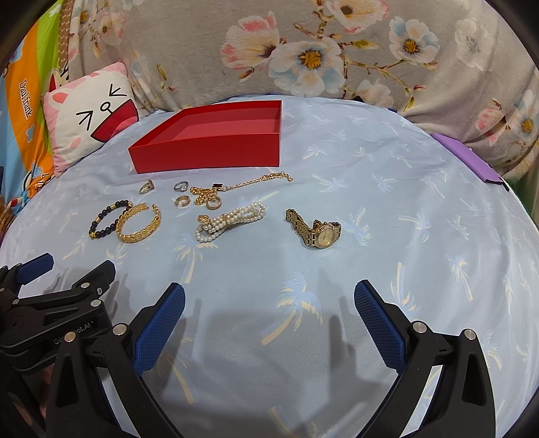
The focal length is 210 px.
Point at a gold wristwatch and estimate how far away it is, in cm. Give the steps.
Location: (320, 236)
Edges: (293, 225), (338, 238)
Size in pixels = √((338 − 293)² + (238 − 225)²) = 47 px
Actual size ≈ 4.2 cm
Depth = focal length × actual size ÷ size in pixels = 210 × 4.2 ÷ 47 = 18.8 cm
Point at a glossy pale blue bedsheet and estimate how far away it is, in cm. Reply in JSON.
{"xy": [270, 350], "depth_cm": 11.6}
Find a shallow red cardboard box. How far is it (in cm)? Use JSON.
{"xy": [216, 146], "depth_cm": 25.9}
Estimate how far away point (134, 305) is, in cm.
13.4
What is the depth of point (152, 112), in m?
0.608
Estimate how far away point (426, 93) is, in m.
0.400
